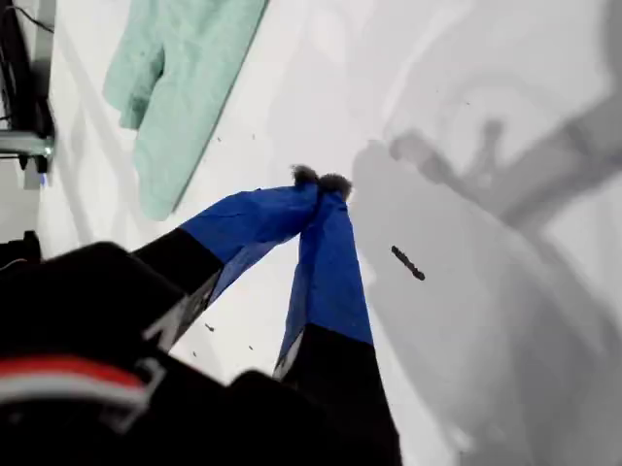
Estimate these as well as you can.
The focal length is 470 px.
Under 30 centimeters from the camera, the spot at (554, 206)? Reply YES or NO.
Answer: YES
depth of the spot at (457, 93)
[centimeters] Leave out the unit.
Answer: 17.2
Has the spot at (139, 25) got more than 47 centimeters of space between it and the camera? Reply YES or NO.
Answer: NO
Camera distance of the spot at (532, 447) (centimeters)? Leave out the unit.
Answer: 16.8
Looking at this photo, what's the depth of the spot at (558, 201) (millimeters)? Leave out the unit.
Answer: 152
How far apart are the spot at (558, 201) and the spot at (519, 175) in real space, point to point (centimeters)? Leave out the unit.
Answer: 1.5
